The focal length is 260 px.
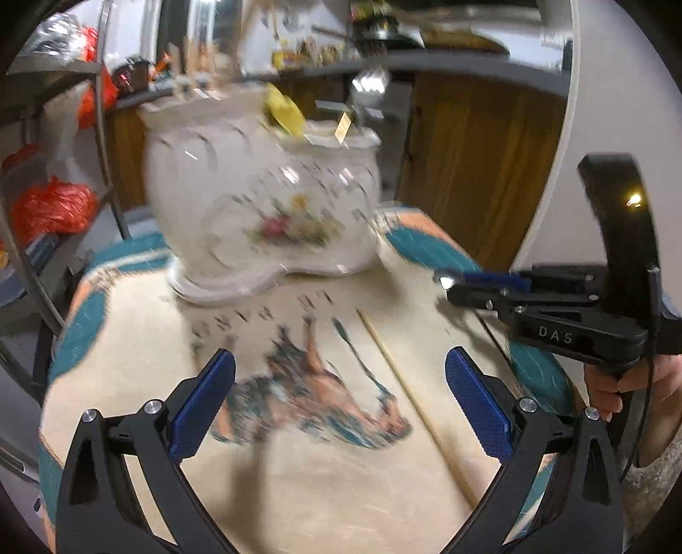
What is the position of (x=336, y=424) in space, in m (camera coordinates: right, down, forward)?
(-0.001, 0.081, 0.131)

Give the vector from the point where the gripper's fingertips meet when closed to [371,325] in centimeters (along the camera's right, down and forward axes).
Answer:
(2.5, -0.1, 6.1)

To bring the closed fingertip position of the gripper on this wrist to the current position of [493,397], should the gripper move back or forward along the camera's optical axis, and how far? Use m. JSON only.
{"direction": "back", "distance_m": 0.060}

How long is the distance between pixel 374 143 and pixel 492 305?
13.3 centimetres

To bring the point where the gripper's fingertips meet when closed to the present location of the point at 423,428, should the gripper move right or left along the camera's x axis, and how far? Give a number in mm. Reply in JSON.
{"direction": "right", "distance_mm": 50}

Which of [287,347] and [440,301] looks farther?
[440,301]

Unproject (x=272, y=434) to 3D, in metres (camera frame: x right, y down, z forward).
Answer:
(-0.036, 0.084, 0.122)

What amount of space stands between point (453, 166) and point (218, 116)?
51.9cm

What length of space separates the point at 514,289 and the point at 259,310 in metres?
0.182

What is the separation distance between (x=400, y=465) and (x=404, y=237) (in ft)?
0.770

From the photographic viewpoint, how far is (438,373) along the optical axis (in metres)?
0.161

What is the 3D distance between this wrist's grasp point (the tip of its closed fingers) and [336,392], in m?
0.037

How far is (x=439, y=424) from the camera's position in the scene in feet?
0.431

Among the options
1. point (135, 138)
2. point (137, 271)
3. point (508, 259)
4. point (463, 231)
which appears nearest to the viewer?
point (137, 271)

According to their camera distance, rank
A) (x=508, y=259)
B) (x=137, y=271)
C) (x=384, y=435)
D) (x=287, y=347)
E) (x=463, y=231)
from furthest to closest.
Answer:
(x=463, y=231) > (x=508, y=259) > (x=137, y=271) > (x=287, y=347) > (x=384, y=435)

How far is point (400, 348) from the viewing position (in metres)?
0.176

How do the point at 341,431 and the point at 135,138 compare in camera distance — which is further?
the point at 135,138

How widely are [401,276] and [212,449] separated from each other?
20.5 centimetres

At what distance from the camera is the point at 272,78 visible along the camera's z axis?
1.119 metres

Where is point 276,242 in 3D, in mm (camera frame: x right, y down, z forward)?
(-43, -26, 179)

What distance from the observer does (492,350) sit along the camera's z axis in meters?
0.174

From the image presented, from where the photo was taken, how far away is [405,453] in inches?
4.65

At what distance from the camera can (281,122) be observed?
141 mm

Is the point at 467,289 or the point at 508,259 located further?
the point at 508,259

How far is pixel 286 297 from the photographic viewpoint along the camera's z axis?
0.676 ft

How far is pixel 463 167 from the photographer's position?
46.7cm

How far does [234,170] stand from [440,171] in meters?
0.532
